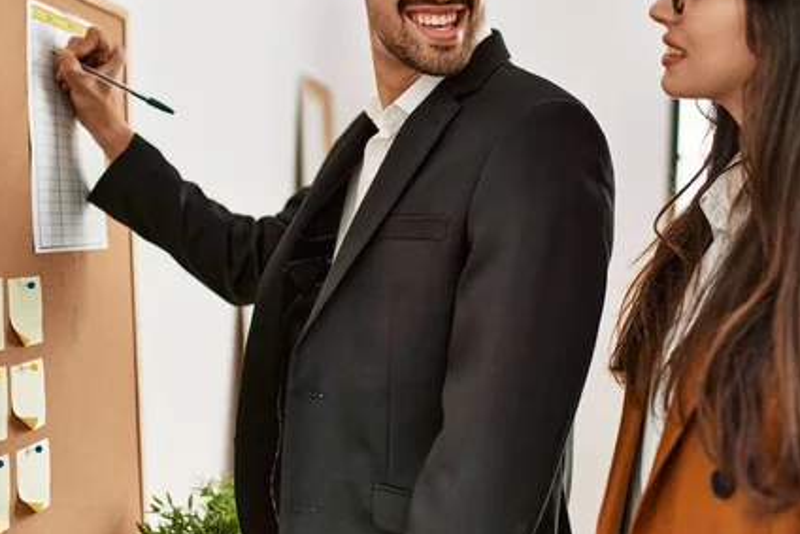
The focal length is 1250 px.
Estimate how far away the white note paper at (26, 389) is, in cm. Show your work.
Endpoints: (29, 360), (32, 430)
Real size ~ 9.5 cm
Size in the image = sqrt((32 - 29)**2 + (430 - 360)**2) = 70 px
Distance from the camera = focal length * real size / size in the image = 1250 * 9.5 / 70 = 169.6 cm
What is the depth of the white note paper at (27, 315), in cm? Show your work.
Endpoints: (22, 277), (27, 347)
Real size ~ 9.5 cm
Size in the image = sqrt((27 - 22)**2 + (347 - 277)**2) = 70 px
Distance from the camera = focal length * real size / size in the image = 1250 * 9.5 / 70 = 169.6 cm
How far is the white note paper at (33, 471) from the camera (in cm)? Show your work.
Endpoints: (35, 443), (34, 512)
Real size ~ 9.6 cm
Size in the image = sqrt((35 - 34)**2 + (512 - 443)**2) = 69 px
Distance from the camera = focal length * real size / size in the image = 1250 * 9.6 / 69 = 173.9 cm
